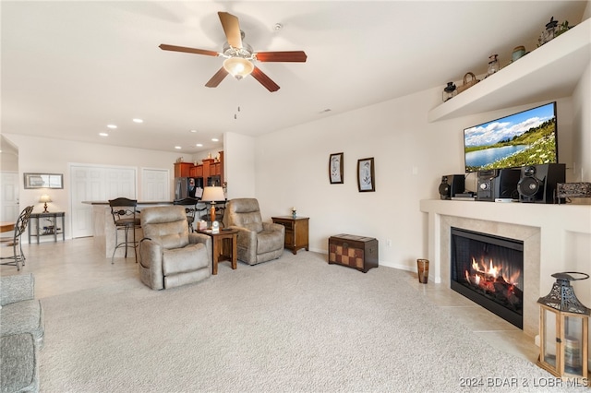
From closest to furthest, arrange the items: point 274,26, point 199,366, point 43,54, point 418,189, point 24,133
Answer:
point 199,366 < point 274,26 < point 43,54 < point 418,189 < point 24,133

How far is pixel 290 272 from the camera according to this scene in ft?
12.0

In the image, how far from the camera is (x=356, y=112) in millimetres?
4234

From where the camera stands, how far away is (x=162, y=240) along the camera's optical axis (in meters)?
3.37

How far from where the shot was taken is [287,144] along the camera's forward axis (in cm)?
546

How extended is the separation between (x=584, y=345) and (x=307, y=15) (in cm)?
301

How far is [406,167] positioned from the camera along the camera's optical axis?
368 centimetres

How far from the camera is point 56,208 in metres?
6.21

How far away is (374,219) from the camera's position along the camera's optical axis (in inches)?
160

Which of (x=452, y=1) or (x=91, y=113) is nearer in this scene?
(x=452, y=1)

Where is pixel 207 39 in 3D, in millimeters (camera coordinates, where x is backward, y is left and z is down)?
(-2246, 820, -1464)

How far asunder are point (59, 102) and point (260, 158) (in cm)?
368

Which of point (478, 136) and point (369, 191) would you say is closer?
point (478, 136)

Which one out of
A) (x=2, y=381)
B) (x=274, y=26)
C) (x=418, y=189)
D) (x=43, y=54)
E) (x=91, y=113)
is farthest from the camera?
(x=91, y=113)

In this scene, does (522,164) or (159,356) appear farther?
(522,164)

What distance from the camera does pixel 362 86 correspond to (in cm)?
329

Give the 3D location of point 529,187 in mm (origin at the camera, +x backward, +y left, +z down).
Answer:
(-2025, -1962, -74)

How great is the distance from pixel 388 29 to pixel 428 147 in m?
1.90

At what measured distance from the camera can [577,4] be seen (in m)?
1.86

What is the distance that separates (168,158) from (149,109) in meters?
4.62

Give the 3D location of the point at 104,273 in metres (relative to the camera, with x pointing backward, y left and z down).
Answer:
(-3.68, 2.90, 1.17)

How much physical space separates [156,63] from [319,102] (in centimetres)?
229

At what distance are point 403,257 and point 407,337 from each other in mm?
1894
